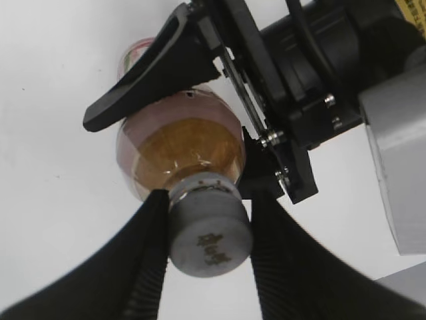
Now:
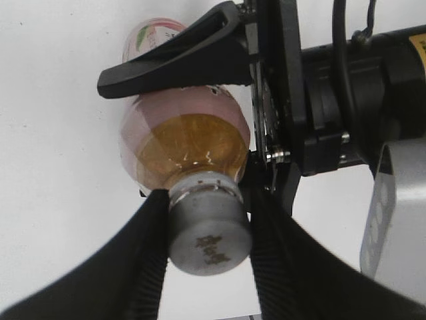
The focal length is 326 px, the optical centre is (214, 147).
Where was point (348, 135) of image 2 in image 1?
[332, 97]
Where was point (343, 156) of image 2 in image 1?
[336, 119]
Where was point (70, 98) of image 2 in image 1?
[86, 139]
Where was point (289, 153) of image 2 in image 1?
[282, 132]
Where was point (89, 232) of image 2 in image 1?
hidden
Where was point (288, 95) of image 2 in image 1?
[261, 76]
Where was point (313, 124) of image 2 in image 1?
[294, 96]
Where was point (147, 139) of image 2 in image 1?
[136, 159]
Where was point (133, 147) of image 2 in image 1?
[128, 170]
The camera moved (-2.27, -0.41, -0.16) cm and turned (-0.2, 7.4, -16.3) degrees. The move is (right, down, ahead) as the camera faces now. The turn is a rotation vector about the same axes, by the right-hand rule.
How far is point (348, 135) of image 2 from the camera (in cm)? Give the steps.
Match in image 1: (332, 97)
Lens distortion: small
Without the rotation = (332, 97) rotated by (0.2, -7.4, 16.3) degrees = (296, 126)
Disparity in x = 296 - 348 = -52 px
Pixels from centre = 296 - 214 = 82 px
Depth = (focal length · move right - pixels from centre · move ahead) / disparity = (326 · (-2.27) - 82 · (-0.16)) / (-52) = (-740.02 - (-13.12)) / (-52) = -726.9 / (-52) = 14.0 cm
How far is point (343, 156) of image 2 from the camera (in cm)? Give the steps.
Match in image 1: (336, 119)
Lens distortion: small
Without the rotation = (336, 119) rotated by (0.2, -7.4, 16.3) degrees = (293, 147)
Disparity in x = 293 - 343 = -50 px
Pixels from centre = 293 - 214 = 79 px
Depth = (focal length · move right - pixels from centre · move ahead) / disparity = (326 · (-2.27) - 79 · (-0.16)) / (-50) = (-740.02 - (-12.64)) / (-50) = -727.38 / (-50) = 14.5 cm
